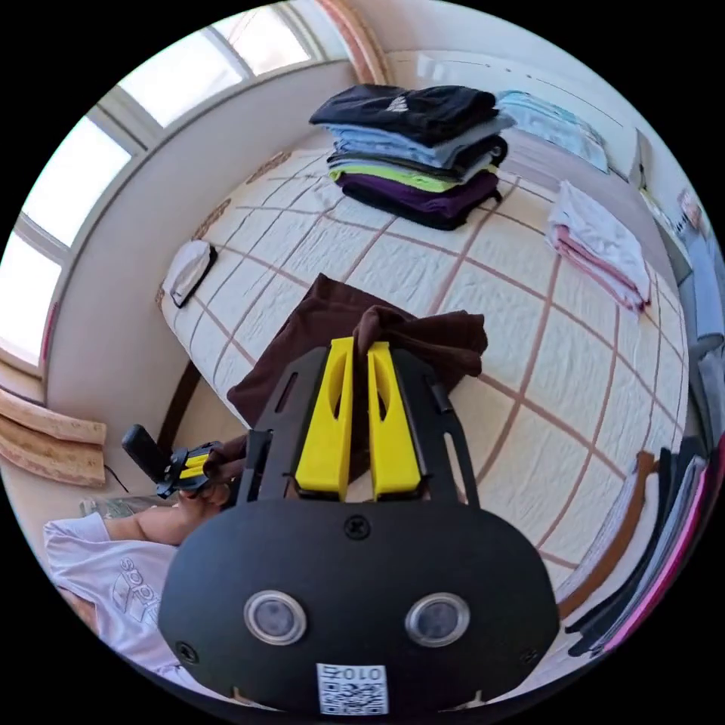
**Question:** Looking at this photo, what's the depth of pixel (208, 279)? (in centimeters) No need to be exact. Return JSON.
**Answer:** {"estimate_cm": 52}

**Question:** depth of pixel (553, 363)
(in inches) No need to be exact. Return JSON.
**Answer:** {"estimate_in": 10}

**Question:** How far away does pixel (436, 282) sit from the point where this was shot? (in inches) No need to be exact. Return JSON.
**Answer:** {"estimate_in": 13}

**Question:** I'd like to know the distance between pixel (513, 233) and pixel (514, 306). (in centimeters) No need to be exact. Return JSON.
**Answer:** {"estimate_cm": 19}

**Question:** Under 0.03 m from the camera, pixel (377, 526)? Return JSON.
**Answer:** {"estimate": false}

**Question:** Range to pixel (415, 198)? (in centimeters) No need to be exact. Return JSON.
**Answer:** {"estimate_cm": 35}

